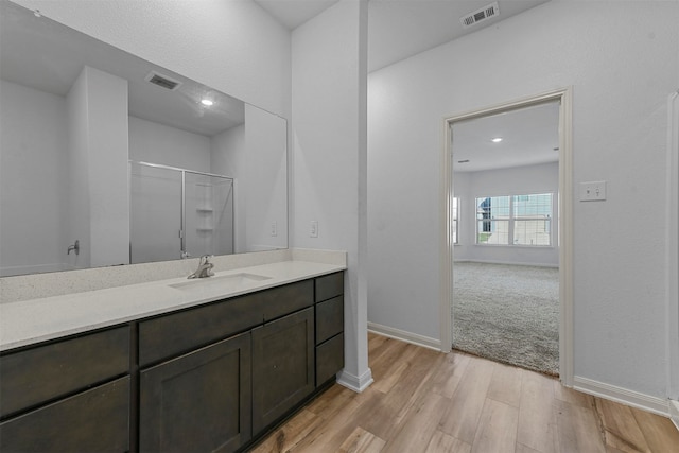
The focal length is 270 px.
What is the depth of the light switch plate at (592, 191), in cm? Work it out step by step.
Opposite edges: (579, 191), (606, 191)
Physical span ≈ 18.1 cm
Span in pixels = 606 - 579 = 27 px
Distance from the camera = focal length * physical span / span in pixels = 270 * 18.1 / 27 = 181.0 cm
